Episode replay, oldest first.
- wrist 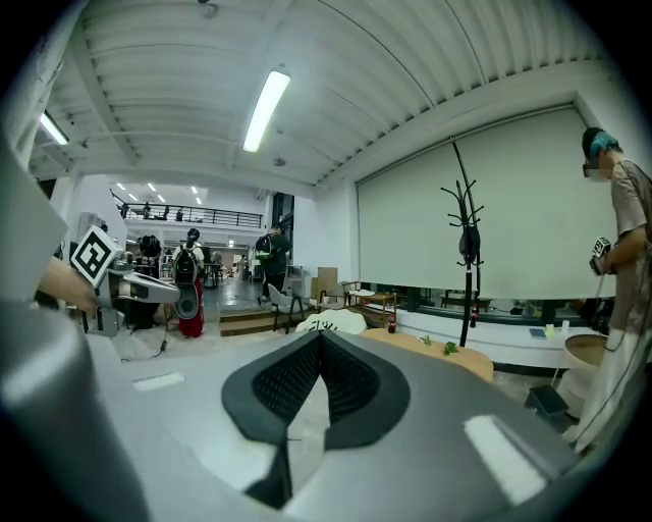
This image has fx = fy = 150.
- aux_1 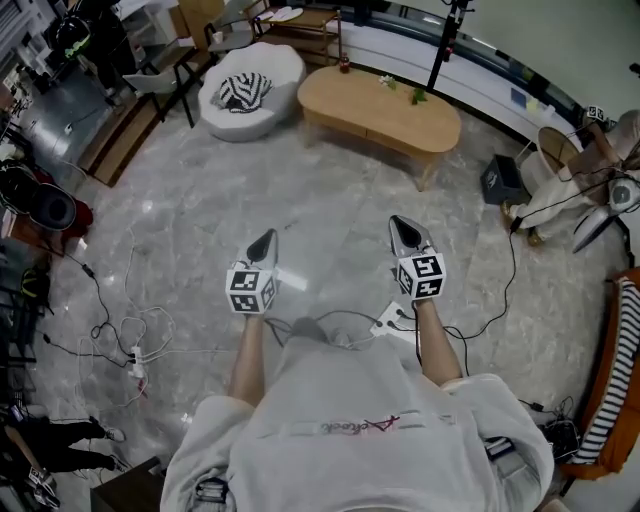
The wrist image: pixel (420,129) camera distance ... 1.40 metres
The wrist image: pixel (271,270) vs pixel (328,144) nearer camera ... Pixel (328,144)
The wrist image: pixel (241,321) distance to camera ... 2.19 metres
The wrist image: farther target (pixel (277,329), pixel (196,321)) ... Pixel (277,329)
